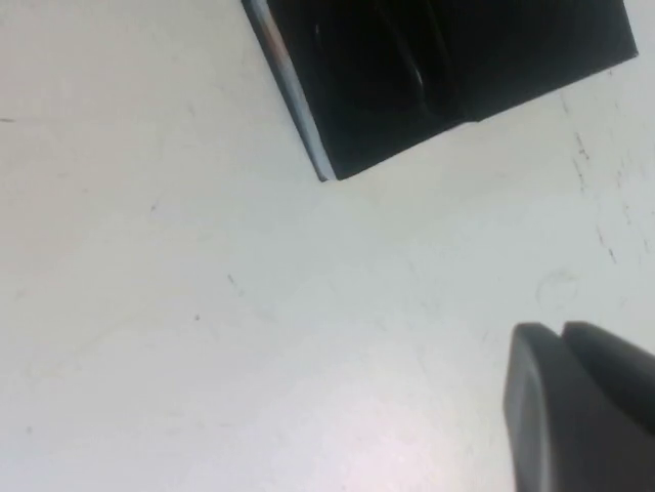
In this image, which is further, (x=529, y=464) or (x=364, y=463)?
(x=364, y=463)

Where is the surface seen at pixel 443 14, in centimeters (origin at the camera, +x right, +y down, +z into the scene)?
(4.8, -9.2, 23.9)

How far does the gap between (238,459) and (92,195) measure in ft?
0.463

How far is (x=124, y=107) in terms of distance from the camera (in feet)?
0.859

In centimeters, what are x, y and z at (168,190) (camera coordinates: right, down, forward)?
(-6.6, -2.8, 27.1)

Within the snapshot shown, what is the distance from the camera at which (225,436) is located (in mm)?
295

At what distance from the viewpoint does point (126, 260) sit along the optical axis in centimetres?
27.2

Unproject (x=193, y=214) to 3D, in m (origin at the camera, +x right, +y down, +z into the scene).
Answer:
(-0.056, -0.017, 0.275)

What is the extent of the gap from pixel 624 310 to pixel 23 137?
299 millimetres

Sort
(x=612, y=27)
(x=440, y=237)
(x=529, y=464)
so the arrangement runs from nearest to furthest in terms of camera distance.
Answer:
(x=529, y=464) → (x=612, y=27) → (x=440, y=237)

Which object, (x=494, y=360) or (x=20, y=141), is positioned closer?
(x=20, y=141)

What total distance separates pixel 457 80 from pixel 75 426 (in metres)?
0.224

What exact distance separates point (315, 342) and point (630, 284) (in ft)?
0.549

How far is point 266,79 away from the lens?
271 millimetres

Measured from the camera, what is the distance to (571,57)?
240 millimetres

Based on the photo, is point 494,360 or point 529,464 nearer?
point 529,464

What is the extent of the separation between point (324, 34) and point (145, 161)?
0.093 metres

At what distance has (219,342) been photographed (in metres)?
0.287

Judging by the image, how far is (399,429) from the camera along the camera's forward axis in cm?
31.2

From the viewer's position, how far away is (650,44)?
0.988 ft

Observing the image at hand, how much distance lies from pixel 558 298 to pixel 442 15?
0.157 meters

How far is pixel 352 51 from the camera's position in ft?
0.794

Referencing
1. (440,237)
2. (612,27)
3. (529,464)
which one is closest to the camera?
(529,464)
